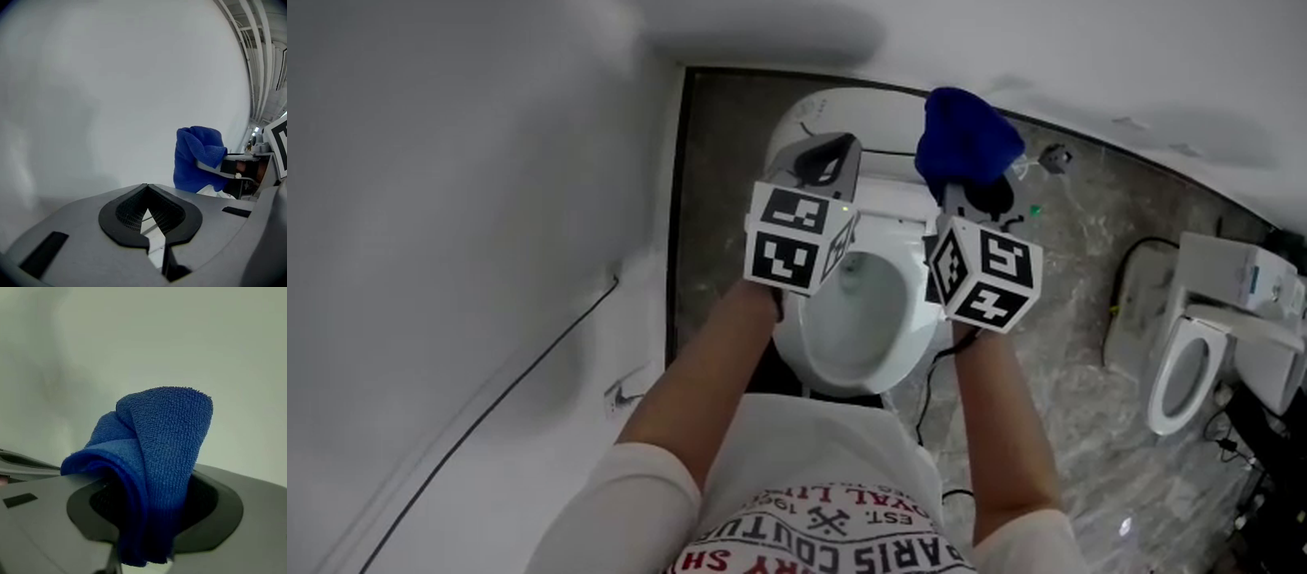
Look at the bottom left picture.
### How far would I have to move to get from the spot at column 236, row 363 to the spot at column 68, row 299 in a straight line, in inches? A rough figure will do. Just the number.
23

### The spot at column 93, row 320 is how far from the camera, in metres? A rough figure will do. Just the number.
0.28

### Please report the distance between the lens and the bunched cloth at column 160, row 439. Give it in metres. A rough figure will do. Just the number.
0.08

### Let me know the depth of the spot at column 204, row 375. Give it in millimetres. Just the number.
271

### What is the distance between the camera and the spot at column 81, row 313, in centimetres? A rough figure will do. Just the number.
28

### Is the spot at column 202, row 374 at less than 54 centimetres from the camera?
Yes

